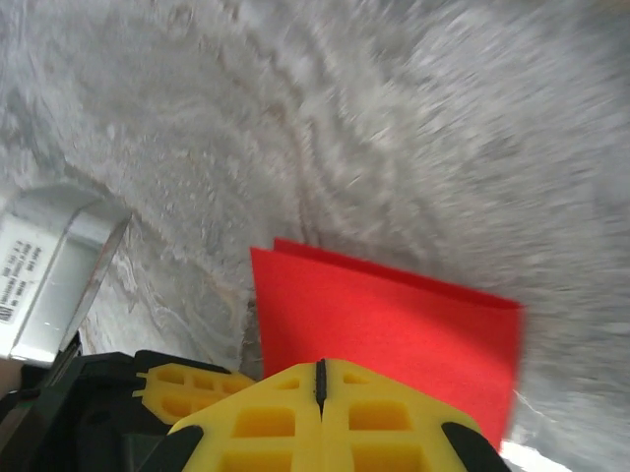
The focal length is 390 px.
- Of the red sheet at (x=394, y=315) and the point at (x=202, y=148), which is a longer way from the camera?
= point at (x=202, y=148)
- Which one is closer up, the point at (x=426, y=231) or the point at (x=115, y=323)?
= point at (x=426, y=231)
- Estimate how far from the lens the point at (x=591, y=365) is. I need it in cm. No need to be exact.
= 9
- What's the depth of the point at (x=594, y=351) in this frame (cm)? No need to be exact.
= 9
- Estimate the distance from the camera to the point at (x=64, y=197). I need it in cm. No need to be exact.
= 10
